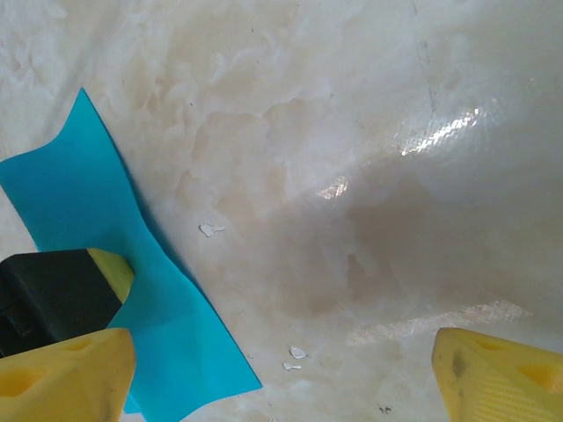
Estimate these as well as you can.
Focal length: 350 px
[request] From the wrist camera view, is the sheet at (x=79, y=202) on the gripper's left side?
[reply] yes
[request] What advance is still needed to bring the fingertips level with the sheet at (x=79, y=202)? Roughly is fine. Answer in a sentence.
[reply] The remaining forward travel before the fingers are even with the sheet at (x=79, y=202) is 0.14 m.
